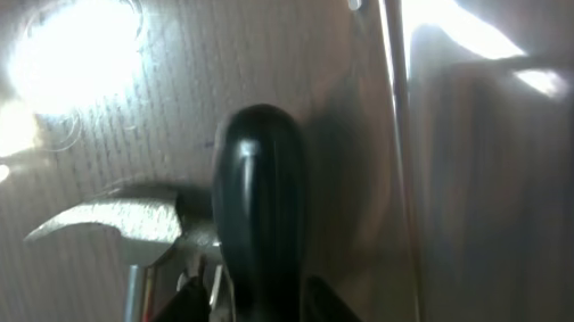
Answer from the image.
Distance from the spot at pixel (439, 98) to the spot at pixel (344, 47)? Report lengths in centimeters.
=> 3
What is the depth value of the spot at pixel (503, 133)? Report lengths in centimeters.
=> 12
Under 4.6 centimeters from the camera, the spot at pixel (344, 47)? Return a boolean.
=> false
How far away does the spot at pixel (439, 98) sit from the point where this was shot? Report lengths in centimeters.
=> 11
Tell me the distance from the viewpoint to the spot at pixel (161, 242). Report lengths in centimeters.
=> 11
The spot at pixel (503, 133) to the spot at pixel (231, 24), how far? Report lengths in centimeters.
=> 9
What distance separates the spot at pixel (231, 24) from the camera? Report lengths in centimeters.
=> 11
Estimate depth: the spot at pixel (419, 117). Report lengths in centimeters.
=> 11
